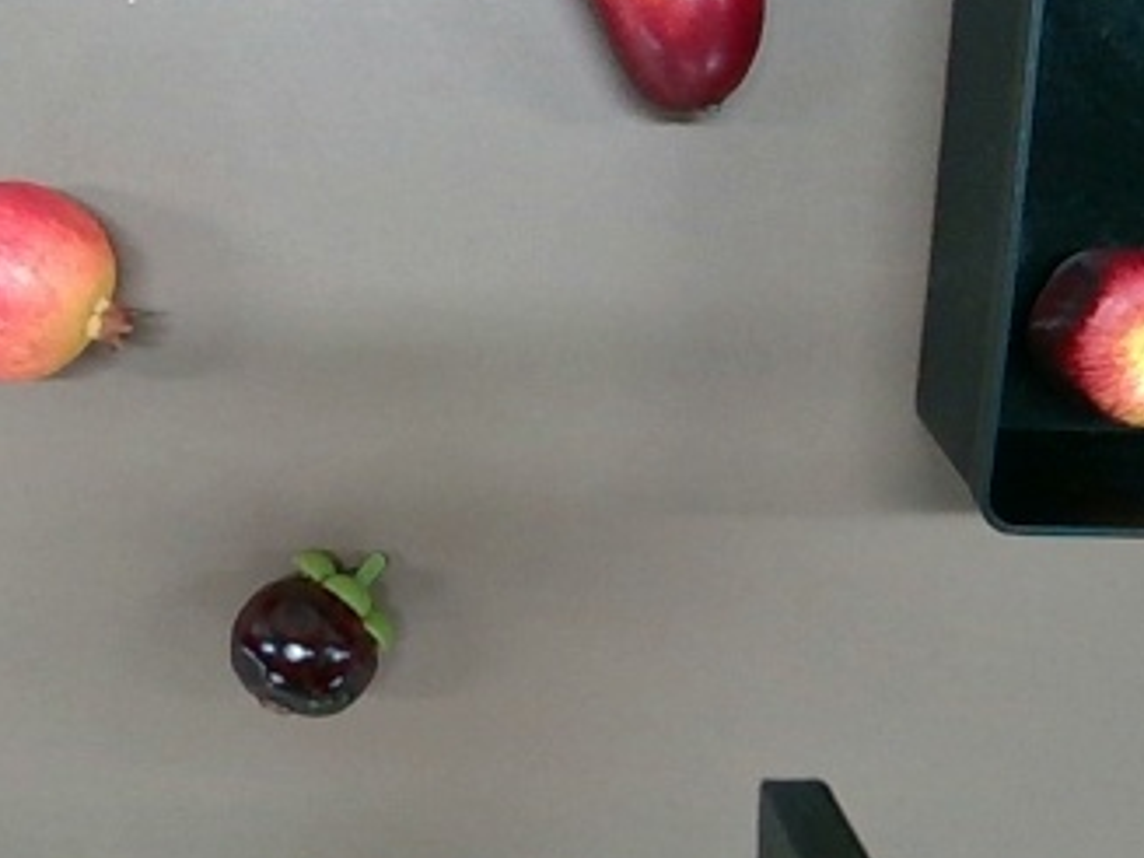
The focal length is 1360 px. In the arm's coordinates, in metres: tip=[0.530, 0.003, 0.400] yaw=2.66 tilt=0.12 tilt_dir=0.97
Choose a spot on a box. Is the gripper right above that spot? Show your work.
Box: pixel (977, 183)
Going straight down, the gripper lands at: (440, 250)
Gap right in the picture ≈ 0.201 m
Gap up in the picture ≈ 0.030 m
Picture right, in the arm's axes = (cos(yaw), sin(yaw)) = (cos(2.66), sin(2.66)) = (-0.886, 0.463)
Picture up, in the arm's axes = (-sin(yaw), cos(yaw)) = (-0.463, -0.886)
Move = gap right × picture right + gap up × picture up = 0.201 × (-0.886, 0.463) + 0.030 × (-0.463, -0.886) = (-0.192, 0.066) m
Target = tip + move = (0.530, 0.003) + (-0.192, 0.066) = (0.338, 0.069) m
Length of the move = √((-0.192)² + 0.066²) = 0.203 m
Lined up (within 0.02 m)? 0.203 ≥ 0.02, so no
